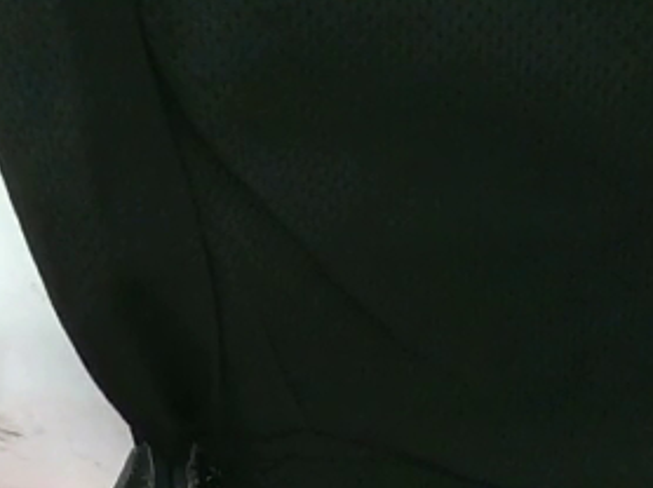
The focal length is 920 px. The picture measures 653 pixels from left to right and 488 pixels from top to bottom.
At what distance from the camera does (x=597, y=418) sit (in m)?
0.146

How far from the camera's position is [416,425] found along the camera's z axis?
0.478 ft

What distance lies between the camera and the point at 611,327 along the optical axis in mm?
138

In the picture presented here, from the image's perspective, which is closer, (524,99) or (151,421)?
(524,99)

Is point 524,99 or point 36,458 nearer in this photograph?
point 524,99

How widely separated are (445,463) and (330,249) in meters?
0.045

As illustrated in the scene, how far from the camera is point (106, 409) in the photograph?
0.144m

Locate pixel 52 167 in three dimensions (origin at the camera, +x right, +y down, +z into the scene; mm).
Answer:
(-35, -10, 117)

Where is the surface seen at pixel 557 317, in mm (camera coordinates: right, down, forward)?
(32, 11, 136)

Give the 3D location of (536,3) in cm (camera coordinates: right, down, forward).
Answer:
(2.4, -2.7, 11.4)

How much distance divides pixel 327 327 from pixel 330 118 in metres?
0.032

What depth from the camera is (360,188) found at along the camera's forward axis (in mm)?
125

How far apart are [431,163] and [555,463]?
0.058 m

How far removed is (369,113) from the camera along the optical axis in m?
0.120

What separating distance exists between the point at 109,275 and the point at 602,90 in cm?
6.7

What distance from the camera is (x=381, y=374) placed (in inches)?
5.52

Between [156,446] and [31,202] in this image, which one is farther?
[156,446]

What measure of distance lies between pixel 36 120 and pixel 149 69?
0.051 ft

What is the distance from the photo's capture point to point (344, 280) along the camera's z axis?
132 mm

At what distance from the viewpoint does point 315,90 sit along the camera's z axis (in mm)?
118
